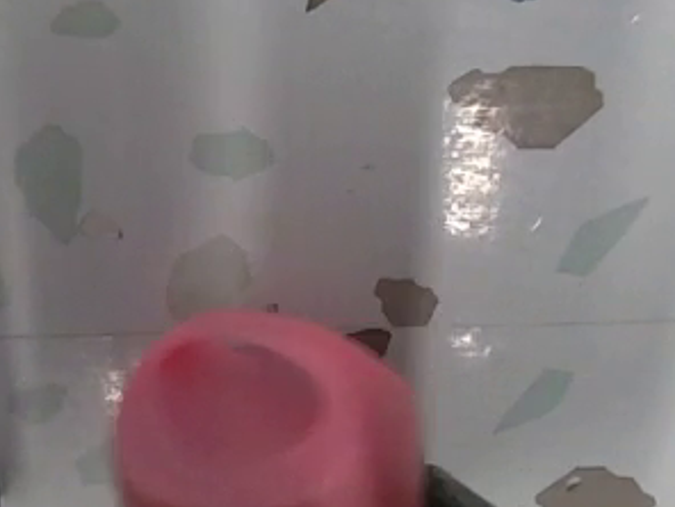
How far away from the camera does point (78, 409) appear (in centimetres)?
13.9

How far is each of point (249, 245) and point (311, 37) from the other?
3.1 centimetres

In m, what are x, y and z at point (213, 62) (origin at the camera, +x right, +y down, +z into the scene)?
(-0.017, -0.025, 0.120)

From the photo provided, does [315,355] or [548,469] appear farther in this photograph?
[548,469]

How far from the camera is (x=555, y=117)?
0.423ft

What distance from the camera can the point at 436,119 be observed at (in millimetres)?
127

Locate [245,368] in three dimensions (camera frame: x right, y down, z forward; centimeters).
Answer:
(-1.2, 1.5, 11.5)

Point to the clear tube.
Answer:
(267, 480)

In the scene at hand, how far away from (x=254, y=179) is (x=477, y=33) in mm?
36

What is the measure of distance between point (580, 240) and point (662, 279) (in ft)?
0.050

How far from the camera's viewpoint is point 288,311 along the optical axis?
0.136 meters

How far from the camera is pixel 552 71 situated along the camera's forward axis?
0.414ft

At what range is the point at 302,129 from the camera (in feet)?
0.410

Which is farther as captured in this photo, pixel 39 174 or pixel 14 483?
pixel 14 483

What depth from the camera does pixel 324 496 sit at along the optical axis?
109 millimetres

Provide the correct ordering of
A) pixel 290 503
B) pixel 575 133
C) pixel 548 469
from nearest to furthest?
pixel 290 503, pixel 575 133, pixel 548 469

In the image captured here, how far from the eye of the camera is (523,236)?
0.445 ft

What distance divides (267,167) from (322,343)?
0.026m
